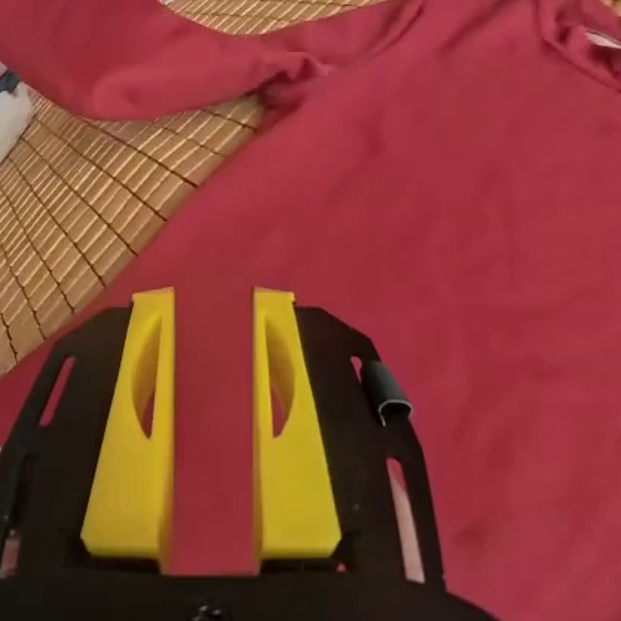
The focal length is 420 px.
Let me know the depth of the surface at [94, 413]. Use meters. ~0.073 m.
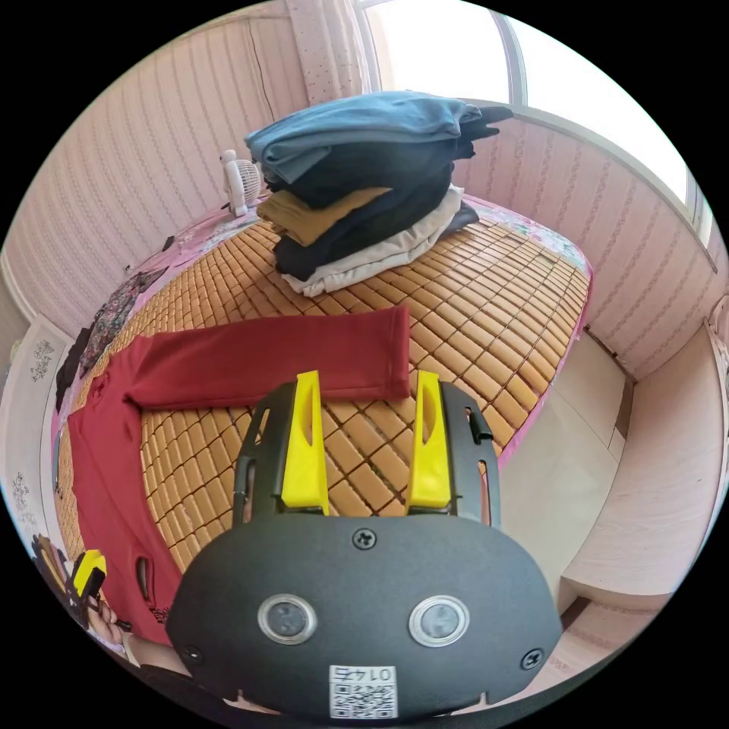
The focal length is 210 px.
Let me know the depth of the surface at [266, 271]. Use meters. ~0.353 m.
